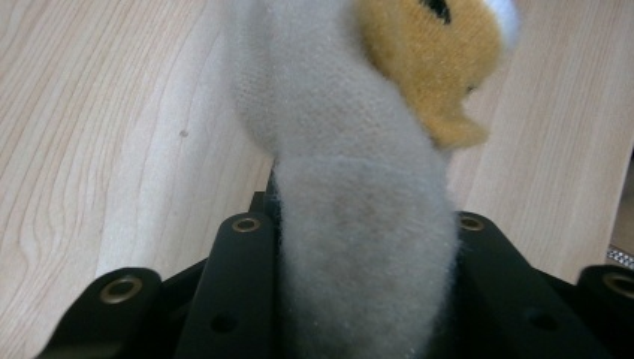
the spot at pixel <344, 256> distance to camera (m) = 0.065
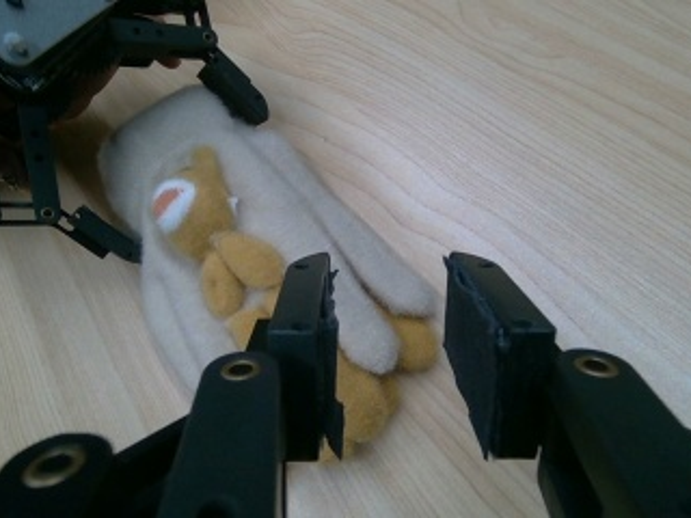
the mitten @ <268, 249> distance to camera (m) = 0.192
